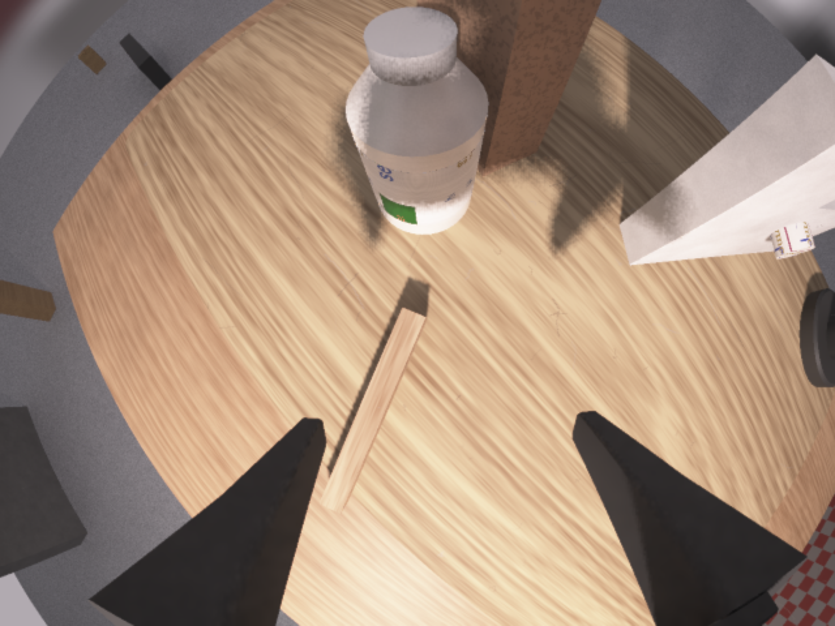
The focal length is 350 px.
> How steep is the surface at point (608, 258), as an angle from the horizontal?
0°
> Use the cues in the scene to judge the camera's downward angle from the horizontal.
82°
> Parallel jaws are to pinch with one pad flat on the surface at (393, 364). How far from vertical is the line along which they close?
0°
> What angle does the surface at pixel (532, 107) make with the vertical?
0°
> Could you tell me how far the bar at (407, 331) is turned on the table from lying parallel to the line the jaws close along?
66°
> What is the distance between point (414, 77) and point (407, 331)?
0.117 m
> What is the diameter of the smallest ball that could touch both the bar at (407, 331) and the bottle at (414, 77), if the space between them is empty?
0.046 m
